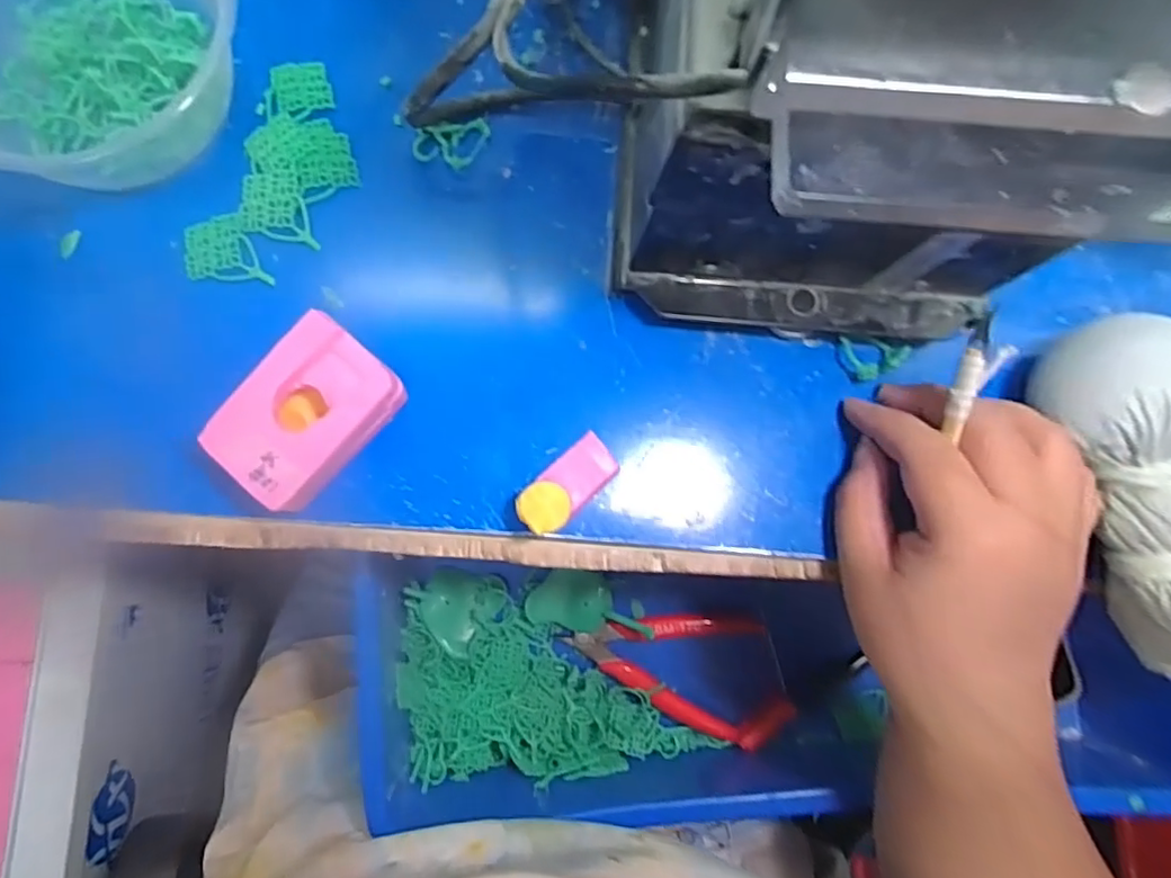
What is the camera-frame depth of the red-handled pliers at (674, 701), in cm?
41.4
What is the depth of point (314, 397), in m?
0.254
